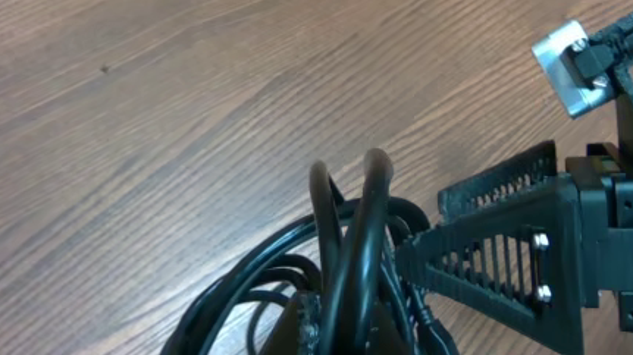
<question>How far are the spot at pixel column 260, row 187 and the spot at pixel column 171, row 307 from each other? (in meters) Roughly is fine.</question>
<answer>Close to 0.12 m.</answer>
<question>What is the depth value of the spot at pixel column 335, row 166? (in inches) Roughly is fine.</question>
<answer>Around 18 in.</answer>
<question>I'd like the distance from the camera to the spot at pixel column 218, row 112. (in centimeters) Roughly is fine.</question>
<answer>About 46 cm.</answer>
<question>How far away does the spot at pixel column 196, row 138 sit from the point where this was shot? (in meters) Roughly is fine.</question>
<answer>0.45 m or so.</answer>
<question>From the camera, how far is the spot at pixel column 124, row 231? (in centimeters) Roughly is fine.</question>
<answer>Its depth is about 40 cm.</answer>
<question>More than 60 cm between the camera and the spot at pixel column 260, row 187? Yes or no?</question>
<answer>No</answer>
